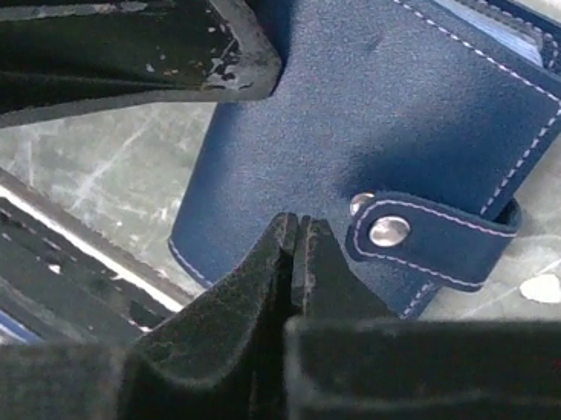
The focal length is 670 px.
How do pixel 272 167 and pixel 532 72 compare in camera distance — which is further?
pixel 272 167

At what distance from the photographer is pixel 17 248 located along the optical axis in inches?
10.40

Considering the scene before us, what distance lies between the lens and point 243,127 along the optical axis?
0.565 feet

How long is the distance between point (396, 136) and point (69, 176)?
0.13m

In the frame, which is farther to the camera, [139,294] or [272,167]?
[139,294]

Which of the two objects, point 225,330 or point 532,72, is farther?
point 532,72

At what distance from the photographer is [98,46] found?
13.3cm

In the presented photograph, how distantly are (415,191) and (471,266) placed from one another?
2.3 cm

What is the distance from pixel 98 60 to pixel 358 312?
0.08m

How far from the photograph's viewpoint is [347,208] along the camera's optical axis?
0.546ft

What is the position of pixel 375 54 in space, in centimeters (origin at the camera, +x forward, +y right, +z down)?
(14.6, 2.1, -3.5)

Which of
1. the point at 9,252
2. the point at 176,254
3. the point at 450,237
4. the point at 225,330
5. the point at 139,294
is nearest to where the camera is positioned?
the point at 225,330

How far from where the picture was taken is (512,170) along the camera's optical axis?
0.14 metres

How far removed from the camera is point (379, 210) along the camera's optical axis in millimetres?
153

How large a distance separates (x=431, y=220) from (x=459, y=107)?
2.7 cm

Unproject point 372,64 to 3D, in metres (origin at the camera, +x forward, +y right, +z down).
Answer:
(0.147, 0.021, -0.033)

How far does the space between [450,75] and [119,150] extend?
120 millimetres

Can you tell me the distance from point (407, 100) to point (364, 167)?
2.1cm

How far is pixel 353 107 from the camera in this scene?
15.4 cm

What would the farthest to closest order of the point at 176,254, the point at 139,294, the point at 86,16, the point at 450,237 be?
1. the point at 139,294
2. the point at 176,254
3. the point at 450,237
4. the point at 86,16

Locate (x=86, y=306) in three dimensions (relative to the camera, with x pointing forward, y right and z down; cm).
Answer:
(26.1, -7.3, 3.6)

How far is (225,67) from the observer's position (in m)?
0.15

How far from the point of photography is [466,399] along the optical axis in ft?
0.10
